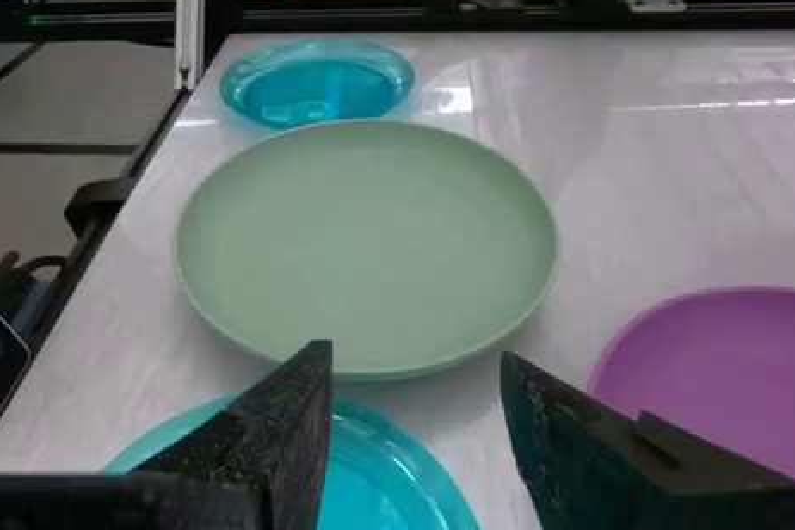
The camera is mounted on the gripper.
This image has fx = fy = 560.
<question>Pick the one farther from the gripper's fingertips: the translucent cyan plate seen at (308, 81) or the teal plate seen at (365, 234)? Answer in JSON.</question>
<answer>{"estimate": "translucent cyan plate"}</answer>
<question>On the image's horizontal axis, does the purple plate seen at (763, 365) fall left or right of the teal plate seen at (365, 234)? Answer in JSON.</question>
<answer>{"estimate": "right"}</answer>
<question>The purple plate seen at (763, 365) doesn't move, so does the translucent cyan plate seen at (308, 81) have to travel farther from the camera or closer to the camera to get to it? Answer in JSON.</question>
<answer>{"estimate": "closer"}</answer>
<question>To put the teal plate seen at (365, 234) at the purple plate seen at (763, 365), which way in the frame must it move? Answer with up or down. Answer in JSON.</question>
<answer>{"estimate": "down"}</answer>
